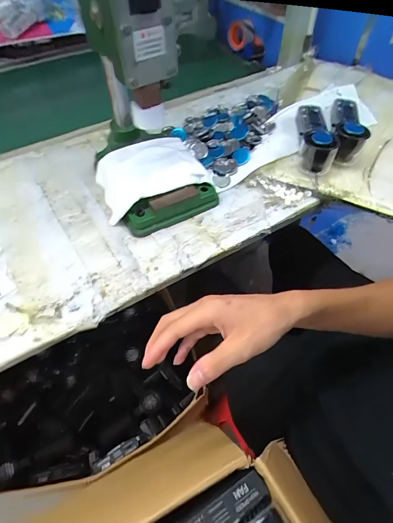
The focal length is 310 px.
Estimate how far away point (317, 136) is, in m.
0.51
